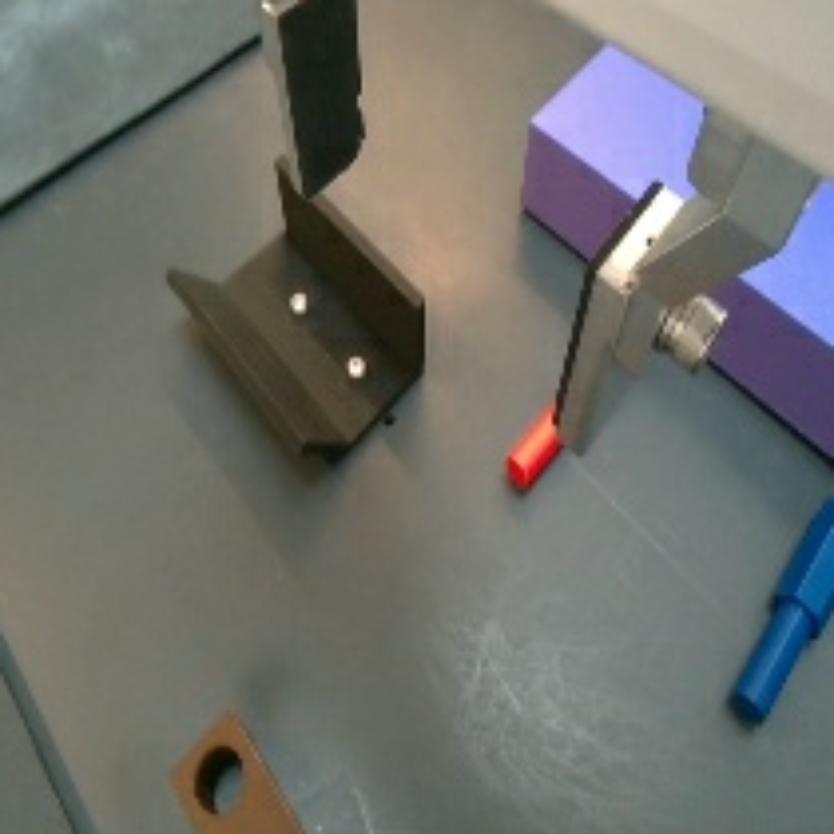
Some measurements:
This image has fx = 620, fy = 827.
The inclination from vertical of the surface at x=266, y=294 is 89°.
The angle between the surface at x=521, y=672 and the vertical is 90°.
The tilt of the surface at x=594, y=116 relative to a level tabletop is 1°.
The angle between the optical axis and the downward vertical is 32°.
